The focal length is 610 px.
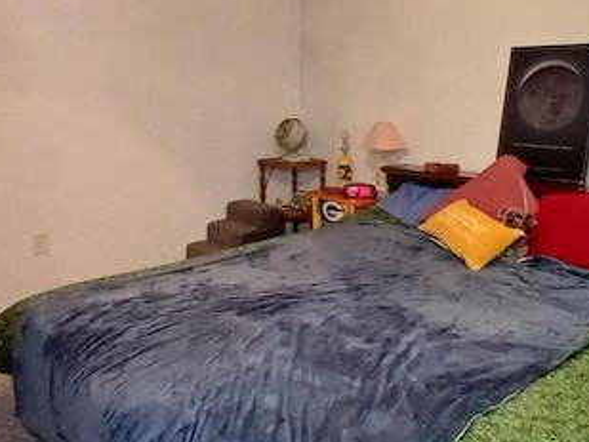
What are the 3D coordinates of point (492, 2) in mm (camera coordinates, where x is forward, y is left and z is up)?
(3251, -1078, 1187)

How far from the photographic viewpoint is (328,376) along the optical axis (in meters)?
1.73

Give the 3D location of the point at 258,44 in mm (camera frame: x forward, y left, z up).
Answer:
(4200, 247, 1223)

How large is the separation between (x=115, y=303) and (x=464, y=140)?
2.21 metres

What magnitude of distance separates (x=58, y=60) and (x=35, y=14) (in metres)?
0.26

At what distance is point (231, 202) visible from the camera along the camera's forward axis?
166 inches

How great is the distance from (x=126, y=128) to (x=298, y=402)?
2.62 meters

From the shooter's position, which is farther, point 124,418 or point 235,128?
point 235,128

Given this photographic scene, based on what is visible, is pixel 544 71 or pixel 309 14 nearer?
pixel 544 71

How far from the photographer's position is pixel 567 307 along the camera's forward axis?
7.20ft

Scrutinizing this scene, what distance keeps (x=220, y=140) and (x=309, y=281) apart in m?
1.94

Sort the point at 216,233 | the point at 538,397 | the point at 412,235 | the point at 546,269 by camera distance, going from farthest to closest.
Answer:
the point at 216,233 > the point at 412,235 > the point at 546,269 > the point at 538,397

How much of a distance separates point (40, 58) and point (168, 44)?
0.78m

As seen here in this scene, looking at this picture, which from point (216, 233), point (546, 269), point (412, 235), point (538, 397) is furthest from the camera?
point (216, 233)

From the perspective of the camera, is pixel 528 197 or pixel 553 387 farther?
pixel 528 197

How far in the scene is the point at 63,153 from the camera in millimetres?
3561

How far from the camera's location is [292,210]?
13.2 feet

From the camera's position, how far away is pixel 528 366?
1.76m

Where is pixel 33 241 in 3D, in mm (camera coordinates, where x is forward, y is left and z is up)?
(3546, 1484, -109)

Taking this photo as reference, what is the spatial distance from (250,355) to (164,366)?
249 mm

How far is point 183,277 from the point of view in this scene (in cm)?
253

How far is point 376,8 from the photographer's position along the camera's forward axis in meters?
3.82

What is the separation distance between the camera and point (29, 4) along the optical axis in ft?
10.8
